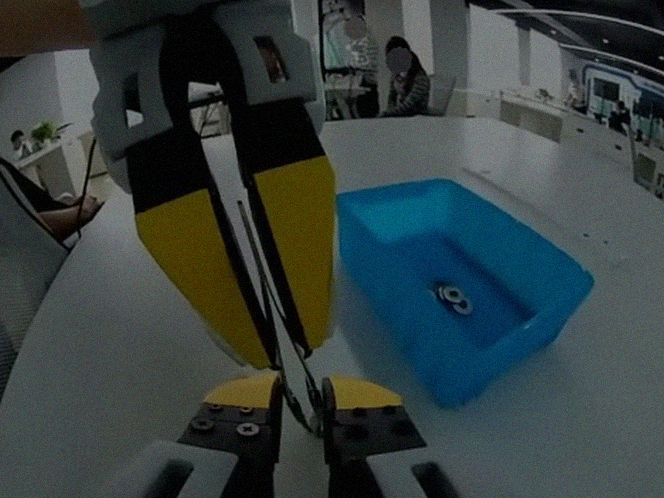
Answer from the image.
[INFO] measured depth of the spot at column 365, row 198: 23.2 centimeters
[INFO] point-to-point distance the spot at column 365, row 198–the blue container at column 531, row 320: 15.5 centimeters
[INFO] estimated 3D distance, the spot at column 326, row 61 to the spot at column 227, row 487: 205.9 centimeters
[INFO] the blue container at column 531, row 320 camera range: 11.1 centimeters
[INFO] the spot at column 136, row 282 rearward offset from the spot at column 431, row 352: 8.3 centimeters
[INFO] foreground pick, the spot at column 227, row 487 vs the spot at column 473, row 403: the spot at column 227, row 487
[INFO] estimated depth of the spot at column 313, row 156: 7.6 centimeters
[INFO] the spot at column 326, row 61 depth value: 167.0 centimeters
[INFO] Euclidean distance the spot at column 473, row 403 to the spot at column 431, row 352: 4.3 centimeters
